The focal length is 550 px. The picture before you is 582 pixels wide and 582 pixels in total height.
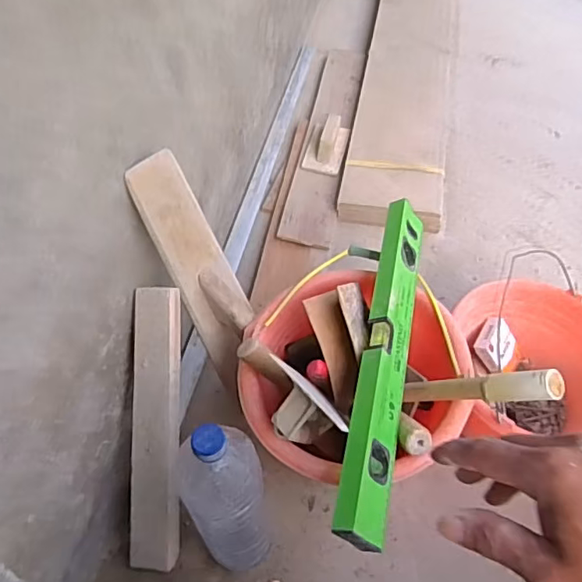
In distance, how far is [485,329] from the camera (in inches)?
31.09

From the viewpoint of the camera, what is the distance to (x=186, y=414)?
83.3 centimetres

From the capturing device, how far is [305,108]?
1286 millimetres

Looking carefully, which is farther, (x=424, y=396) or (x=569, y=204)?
(x=569, y=204)

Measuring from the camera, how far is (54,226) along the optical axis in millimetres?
510

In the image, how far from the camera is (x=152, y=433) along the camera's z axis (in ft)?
2.272

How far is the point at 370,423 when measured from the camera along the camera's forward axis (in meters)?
0.576

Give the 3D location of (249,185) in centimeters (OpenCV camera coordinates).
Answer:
(-8.5, -21.4, 112.5)

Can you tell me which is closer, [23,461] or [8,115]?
[8,115]

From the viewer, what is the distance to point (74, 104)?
0.511 meters

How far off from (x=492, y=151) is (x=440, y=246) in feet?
1.021

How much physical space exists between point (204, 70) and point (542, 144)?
2.554 ft

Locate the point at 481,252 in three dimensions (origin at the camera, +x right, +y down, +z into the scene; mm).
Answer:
(351, -71, 1020)

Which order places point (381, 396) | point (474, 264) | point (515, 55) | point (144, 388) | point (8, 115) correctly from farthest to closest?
1. point (515, 55)
2. point (474, 264)
3. point (144, 388)
4. point (381, 396)
5. point (8, 115)

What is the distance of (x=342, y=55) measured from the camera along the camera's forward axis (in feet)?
4.660

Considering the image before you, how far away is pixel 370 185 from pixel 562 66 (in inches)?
27.60

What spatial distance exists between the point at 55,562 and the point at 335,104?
3.472 feet

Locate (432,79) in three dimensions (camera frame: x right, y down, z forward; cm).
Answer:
(33.6, -50.1, 131.7)

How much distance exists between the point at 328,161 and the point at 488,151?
0.357 metres

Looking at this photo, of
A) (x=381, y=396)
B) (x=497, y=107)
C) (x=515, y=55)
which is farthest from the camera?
(x=515, y=55)

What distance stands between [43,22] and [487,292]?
61.0 cm

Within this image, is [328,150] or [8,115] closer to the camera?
[8,115]

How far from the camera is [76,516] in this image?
2.075 feet
